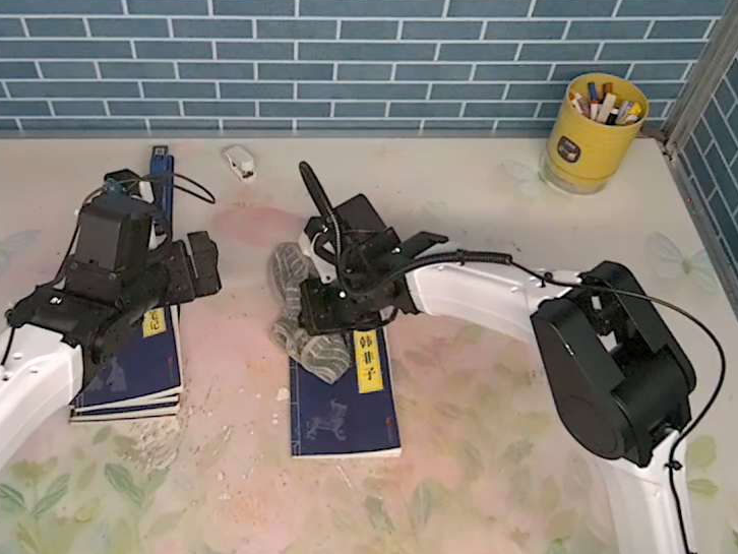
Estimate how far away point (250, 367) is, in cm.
97.2
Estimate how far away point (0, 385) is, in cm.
52.8
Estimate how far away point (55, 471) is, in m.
0.882
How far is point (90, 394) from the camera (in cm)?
89.2
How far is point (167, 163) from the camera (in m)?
1.176
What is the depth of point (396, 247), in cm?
77.6
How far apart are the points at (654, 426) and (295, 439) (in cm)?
44.2
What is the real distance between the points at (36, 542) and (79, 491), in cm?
6.8
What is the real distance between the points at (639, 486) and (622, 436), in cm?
6.4
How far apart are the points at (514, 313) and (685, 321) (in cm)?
12.3
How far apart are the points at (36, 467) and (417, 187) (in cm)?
66.7
